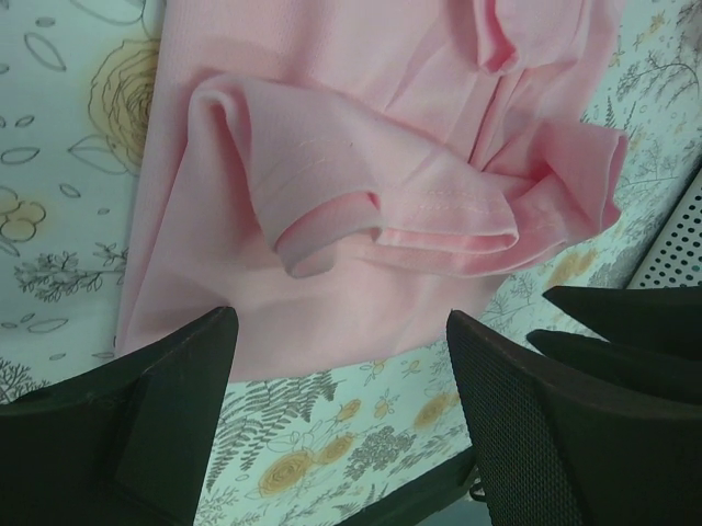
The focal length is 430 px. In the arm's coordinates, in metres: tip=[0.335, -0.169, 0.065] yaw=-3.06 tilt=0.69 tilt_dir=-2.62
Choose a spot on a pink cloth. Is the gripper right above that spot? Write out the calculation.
Pink cloth: at (359, 159)
Spot straight below the gripper: (293, 277)
Error right in the image ≈ 0.009 m
Error up in the image ≈ 0.055 m
Image right, in the arm's axes = (cos(yaw), sin(yaw)) = (cos(-3.06), sin(-3.06)) = (-0.997, -0.082)
Image up, in the arm's axes = (-sin(yaw), cos(yaw)) = (0.082, -0.997)
Move = error right * image right + error up * image up = 0.009 * (-0.997, -0.082) + 0.055 * (0.082, -0.997) = (-0.004, -0.056) m
Goal = tip + move = (0.335, -0.169) + (-0.004, -0.056) = (0.331, -0.225) m
Length of the move = sqrt((-0.004)^2 + (-0.056)^2) = 0.056 m
Lined up (within 0.02 m)? 0.056 >= 0.02, so no
